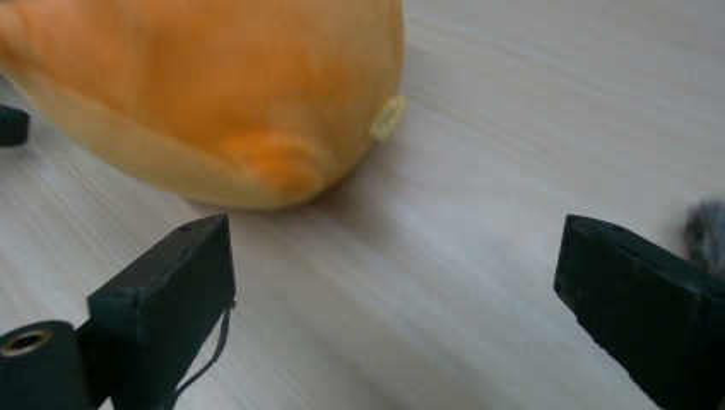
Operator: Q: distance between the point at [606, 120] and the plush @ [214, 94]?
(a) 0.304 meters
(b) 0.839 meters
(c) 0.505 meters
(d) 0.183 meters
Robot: (d)
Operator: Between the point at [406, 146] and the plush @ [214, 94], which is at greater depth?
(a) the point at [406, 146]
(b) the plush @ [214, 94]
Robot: (a)
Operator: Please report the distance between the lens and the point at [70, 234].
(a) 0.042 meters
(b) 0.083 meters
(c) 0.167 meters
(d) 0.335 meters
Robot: (c)
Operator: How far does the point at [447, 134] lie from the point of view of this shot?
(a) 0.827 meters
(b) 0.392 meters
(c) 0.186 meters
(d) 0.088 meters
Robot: (c)
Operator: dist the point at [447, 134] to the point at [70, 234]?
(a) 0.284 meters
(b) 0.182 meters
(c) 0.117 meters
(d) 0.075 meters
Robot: (b)
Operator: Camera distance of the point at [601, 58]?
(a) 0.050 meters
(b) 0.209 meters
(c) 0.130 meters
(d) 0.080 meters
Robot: (b)
